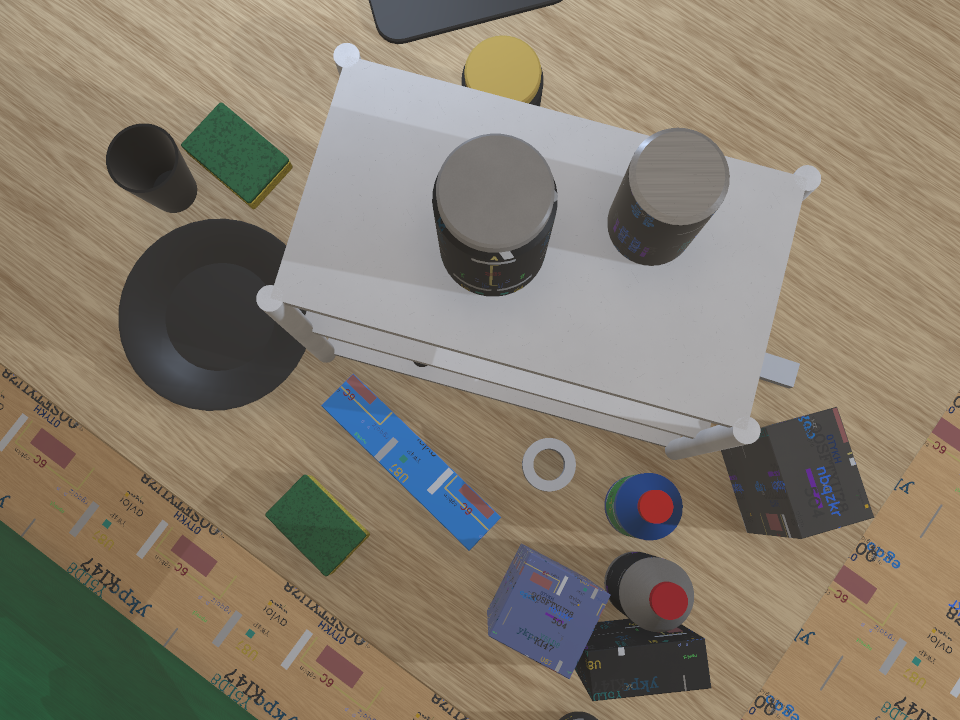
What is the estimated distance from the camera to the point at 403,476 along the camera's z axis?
38.94 inches

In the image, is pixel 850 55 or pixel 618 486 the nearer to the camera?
pixel 618 486

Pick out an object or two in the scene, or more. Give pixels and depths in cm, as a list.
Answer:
- bottle [649, 590]: 85.2 cm

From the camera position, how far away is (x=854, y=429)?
1.033 meters

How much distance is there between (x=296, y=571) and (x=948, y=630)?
3.645ft

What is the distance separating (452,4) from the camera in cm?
108.8

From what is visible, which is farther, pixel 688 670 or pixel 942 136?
pixel 942 136

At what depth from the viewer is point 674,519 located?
3.031ft

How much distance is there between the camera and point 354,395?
1.000m

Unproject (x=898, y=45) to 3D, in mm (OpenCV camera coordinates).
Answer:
(455, -342, 1092)

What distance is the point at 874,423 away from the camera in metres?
1.034

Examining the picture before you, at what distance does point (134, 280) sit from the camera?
1.036 meters

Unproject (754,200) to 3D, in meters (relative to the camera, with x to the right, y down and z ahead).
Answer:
(0.212, -0.123, 0.776)

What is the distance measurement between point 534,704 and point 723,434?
38.0 cm

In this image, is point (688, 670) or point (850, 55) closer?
point (688, 670)

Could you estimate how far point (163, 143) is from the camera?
100.5cm

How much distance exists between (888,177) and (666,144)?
0.523m

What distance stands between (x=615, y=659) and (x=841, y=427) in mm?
275
